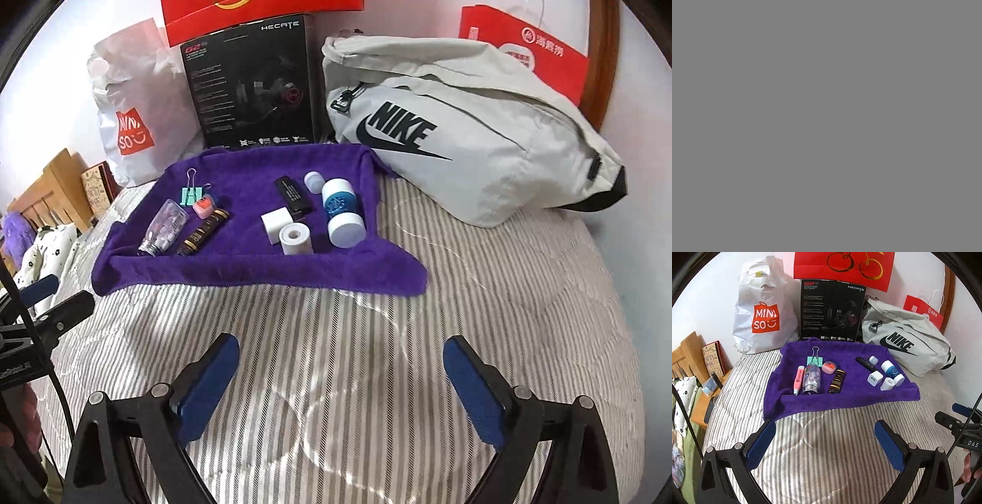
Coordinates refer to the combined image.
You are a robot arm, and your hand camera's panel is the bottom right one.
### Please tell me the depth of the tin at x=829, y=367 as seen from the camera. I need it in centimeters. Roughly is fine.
29 centimeters

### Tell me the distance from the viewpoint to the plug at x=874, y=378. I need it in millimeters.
274 millimeters

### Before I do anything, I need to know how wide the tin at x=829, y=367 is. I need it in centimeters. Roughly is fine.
3 centimeters

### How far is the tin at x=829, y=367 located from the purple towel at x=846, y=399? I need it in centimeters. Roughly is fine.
10 centimeters

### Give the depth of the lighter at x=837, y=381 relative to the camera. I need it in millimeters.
273 millimeters

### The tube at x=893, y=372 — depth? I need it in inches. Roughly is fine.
11 inches

